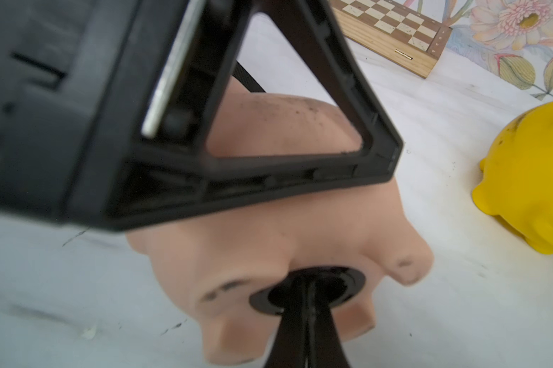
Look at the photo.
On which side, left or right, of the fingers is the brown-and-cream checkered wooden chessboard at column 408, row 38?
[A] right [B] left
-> A
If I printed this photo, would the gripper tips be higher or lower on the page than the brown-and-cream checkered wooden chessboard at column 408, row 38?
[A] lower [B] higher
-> A
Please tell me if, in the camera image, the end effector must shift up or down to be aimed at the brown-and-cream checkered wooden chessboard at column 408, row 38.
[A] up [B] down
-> A
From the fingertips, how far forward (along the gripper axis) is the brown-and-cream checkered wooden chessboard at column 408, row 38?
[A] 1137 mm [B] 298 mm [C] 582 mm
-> B
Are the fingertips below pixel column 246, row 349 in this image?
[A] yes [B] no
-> B
